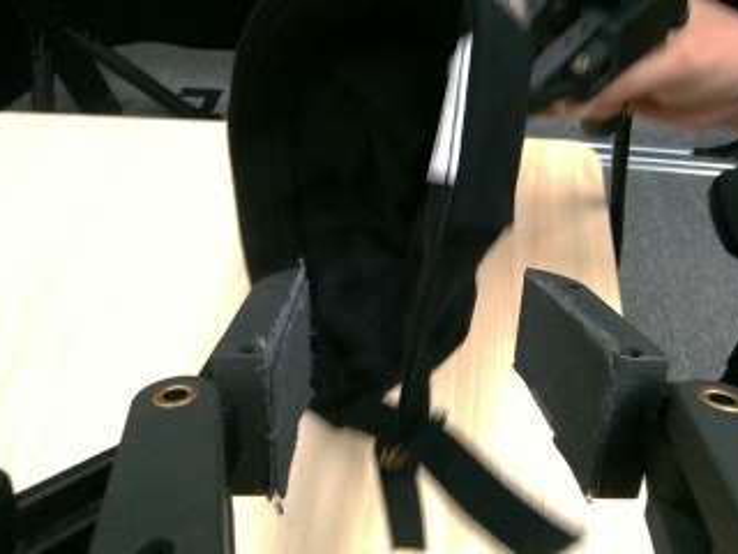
the surface at (194, 245) depth from viewpoint: 389 mm
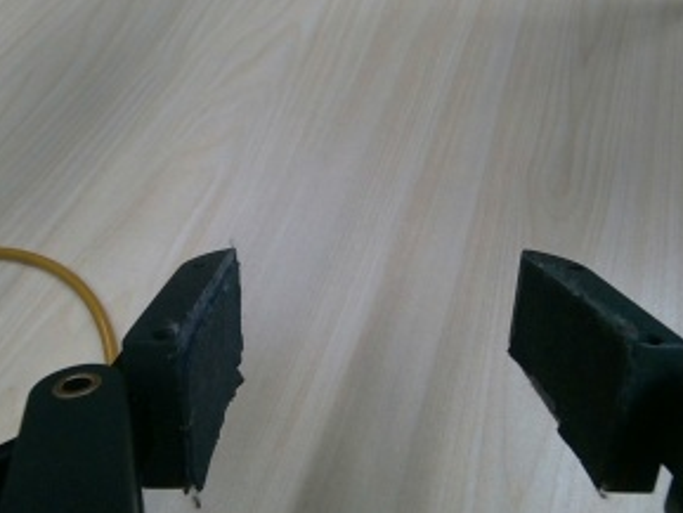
the surface at (528, 353) depth from viewpoint: 102 mm
